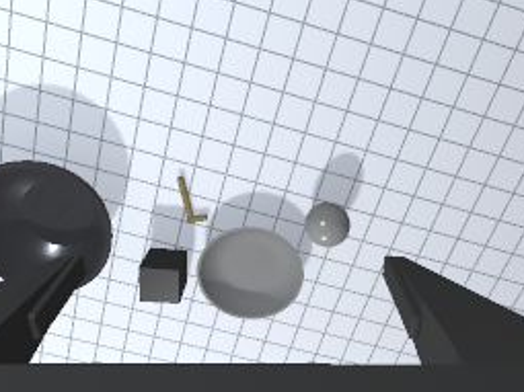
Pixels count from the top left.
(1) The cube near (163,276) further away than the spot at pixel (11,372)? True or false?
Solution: true
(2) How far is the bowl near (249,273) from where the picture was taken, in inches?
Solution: 16.1 in
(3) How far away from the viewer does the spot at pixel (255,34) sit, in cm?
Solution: 32.6 cm
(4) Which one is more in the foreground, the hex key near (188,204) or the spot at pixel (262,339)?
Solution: the hex key near (188,204)
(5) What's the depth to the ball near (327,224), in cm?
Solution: 34.7 cm
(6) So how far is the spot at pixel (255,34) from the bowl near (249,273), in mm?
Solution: 222 mm
